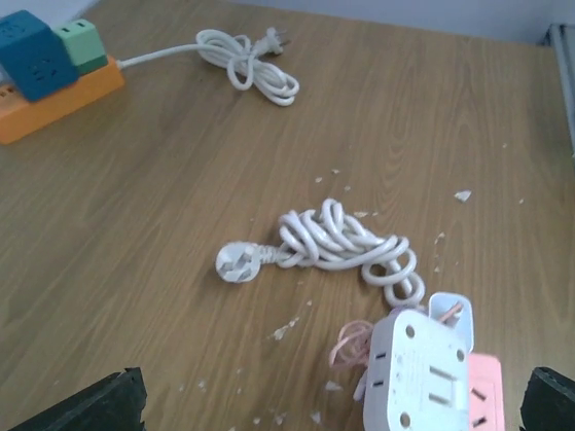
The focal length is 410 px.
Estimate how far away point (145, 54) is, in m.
0.55
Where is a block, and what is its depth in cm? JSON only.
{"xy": [35, 61], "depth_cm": 41.0}
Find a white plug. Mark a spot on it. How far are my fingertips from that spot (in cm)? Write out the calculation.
Where the fingertips would meet: pixel (330, 395), depth ~ 9.5 cm
White plug: pixel (239, 257), depth ~ 31.8 cm
Forward = object depth - fingertip depth = 31.8 - 9.5 = 22.3 cm
Right of the fingertips ~ -7.0 cm
Down from the fingertips ~ -2.9 cm
Distance = sqrt(forward**2 + right**2 + down**2) = sqrt(22.3**2 + (-7.0)**2 + (-2.9)**2) = 23.6 cm
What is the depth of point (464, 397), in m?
0.20
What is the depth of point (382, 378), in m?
0.18
